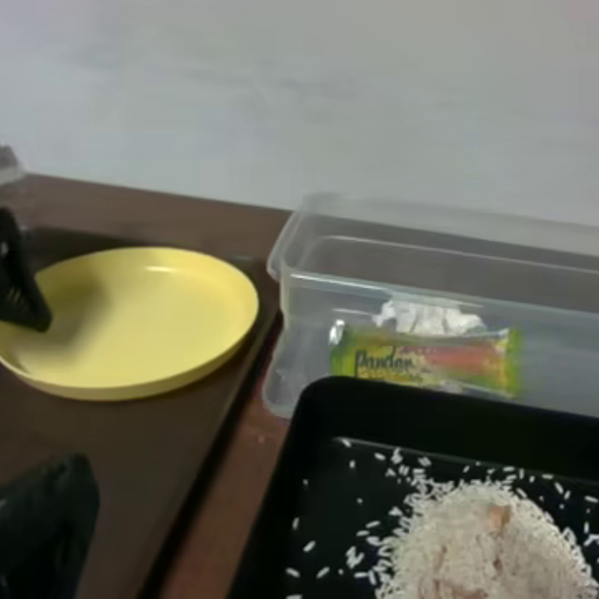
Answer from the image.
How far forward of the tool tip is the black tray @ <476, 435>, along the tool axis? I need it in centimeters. about 17.5 cm
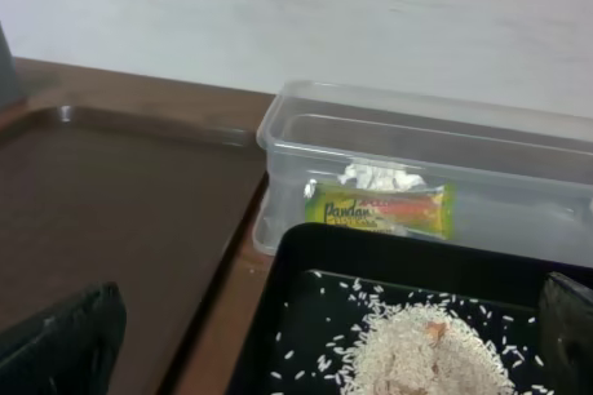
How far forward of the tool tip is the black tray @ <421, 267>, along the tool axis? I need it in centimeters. about 17.5 cm
